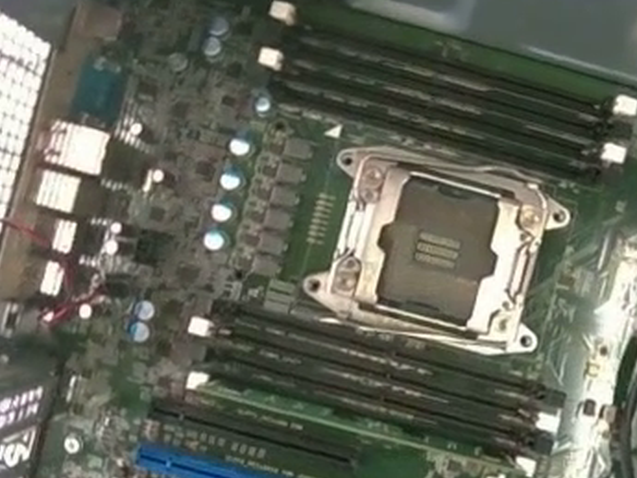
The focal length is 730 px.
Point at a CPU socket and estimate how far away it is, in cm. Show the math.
Location: (440, 239)
Endpoints: (344, 224), (532, 273)
Apparent span = sqrt((532 - 344)**2 + (273 - 224)**2) = 194 px
Physical span ~ 8.3 cm
Distance from the camera = focal length * physical span / apparent span = 730 * 8.3 / 194 = 31.2 cm
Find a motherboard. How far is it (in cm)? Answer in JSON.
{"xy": [388, 250], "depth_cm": 31.2}
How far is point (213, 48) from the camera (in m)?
0.307
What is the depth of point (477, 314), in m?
0.312
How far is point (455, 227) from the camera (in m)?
0.313
